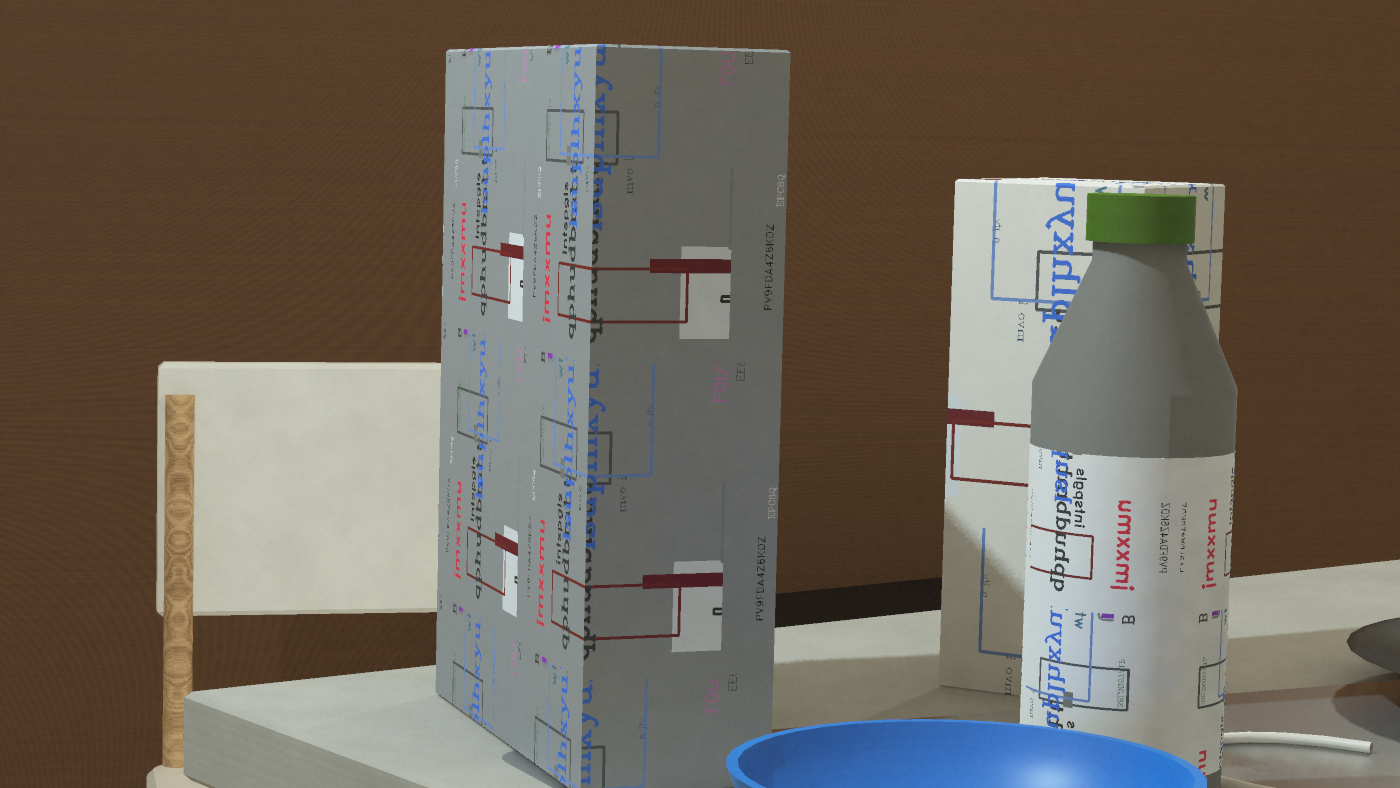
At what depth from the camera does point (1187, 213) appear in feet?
2.663

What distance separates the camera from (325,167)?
353.4cm

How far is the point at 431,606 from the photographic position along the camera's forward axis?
2.902m

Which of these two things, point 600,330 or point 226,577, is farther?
point 226,577

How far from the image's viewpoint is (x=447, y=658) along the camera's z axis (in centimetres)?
96.5

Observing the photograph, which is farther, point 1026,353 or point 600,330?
point 1026,353

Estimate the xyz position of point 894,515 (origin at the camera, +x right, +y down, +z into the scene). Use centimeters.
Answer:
(24.6, 15.4, 374.2)

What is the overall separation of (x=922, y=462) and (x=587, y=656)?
2.928m

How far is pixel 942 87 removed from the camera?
3.701 m

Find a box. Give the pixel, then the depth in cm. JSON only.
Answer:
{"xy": [612, 404], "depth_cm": 82.7}

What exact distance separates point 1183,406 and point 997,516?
7.99 inches

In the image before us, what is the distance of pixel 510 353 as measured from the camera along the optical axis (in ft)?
2.935

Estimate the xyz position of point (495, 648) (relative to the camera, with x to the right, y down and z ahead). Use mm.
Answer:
(-63, 79, 913)

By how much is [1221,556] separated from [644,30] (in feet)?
9.326

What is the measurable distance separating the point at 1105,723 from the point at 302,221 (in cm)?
280.5

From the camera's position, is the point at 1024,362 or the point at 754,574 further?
the point at 1024,362

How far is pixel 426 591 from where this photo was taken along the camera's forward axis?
2900mm

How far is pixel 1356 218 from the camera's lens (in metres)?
3.847
